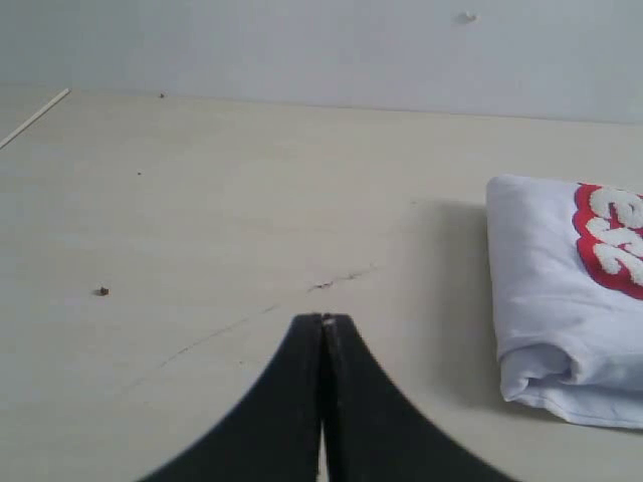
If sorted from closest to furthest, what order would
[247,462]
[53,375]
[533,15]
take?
1. [247,462]
2. [53,375]
3. [533,15]

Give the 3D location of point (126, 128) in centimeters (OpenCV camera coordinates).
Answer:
(-22.5, -10.5, 57.9)

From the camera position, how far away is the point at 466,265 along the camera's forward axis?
16.23 inches

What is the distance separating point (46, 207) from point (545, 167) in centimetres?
51.1

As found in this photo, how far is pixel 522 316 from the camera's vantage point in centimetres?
32.5

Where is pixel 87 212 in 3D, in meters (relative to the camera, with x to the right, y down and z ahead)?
(-0.206, -0.006, 0.443)

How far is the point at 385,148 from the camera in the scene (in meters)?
0.576

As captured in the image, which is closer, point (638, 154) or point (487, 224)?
point (487, 224)

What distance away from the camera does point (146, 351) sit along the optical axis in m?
0.326

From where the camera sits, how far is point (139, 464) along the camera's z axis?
268 millimetres

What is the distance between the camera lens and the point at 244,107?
646 mm

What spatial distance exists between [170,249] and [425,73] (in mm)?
408

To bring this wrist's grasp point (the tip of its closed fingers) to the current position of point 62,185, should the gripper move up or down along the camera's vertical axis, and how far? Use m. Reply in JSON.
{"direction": "up", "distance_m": 0.064}

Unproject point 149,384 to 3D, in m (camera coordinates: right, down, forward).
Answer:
(-0.105, 0.102, 0.307)

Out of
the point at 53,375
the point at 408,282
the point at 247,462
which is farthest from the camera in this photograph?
the point at 408,282

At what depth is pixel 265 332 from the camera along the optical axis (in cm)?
34.3

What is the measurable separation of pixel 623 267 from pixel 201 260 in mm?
311

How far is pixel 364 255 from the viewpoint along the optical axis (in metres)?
0.415

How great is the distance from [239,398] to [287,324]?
64 mm

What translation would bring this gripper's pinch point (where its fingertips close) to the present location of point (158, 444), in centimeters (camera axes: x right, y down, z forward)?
(-9.1, 9.3, 15.8)

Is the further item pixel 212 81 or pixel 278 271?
pixel 212 81

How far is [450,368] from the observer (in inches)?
12.88

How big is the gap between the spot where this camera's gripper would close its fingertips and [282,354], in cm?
2.8

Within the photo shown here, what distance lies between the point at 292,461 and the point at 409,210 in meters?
0.425

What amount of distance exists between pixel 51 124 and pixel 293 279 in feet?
1.239

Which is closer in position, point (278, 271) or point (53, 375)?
point (53, 375)

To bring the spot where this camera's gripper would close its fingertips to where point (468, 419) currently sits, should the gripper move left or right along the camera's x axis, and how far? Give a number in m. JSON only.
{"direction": "right", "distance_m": 0.088}
